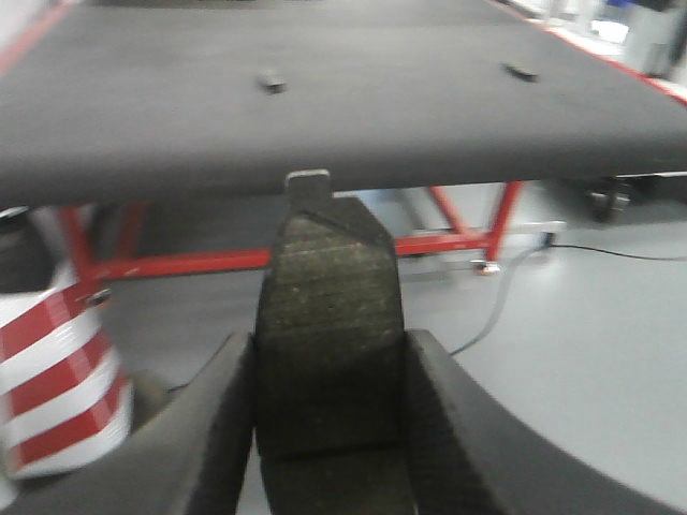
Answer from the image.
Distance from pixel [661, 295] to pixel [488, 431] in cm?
208.1

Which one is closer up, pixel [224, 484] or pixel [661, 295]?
pixel [224, 484]

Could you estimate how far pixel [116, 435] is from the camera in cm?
112.7

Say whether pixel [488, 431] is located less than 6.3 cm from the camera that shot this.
no

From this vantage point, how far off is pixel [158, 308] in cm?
166.9

